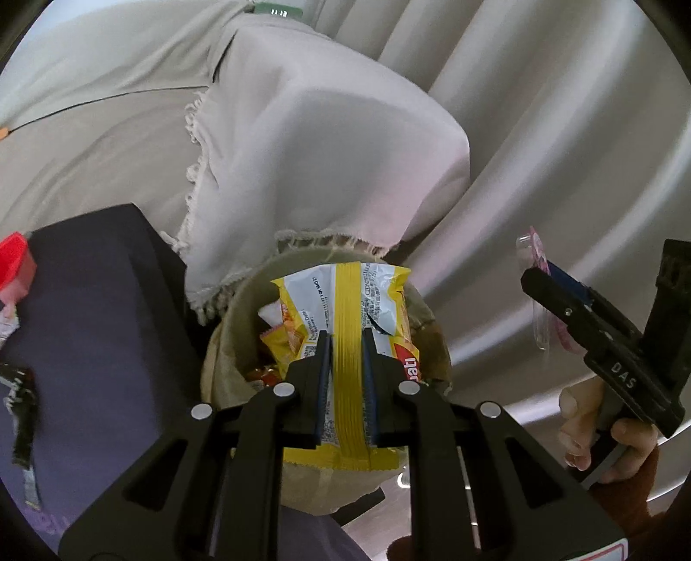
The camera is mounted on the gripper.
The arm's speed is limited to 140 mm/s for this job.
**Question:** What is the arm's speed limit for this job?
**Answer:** The arm's speed limit is 140 mm/s.

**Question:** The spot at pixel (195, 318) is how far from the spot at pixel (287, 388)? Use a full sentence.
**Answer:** Measured point to point, the spot at pixel (287, 388) and the spot at pixel (195, 318) are 0.247 metres apart.

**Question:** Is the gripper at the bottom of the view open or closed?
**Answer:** It is partly open, with a gap between its two fingers.

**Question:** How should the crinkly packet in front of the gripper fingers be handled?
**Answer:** Grip it gently but firmly so that it neither slips nor tears.

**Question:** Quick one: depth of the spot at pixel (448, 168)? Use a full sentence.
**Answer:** From the viewpoint of this photo, the spot at pixel (448, 168) is 0.329 metres away.

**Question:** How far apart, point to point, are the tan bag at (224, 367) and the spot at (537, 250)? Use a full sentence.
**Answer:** The real-world distance between the tan bag at (224, 367) and the spot at (537, 250) is approximately 0.225 metres.

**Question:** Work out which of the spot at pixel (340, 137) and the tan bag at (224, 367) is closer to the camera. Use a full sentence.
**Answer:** Weighing the spot at pixel (340, 137) against the tan bag at (224, 367) for camera distance, the nearer is the tan bag at (224, 367).

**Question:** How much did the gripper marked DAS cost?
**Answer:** Can't tell from the photo.

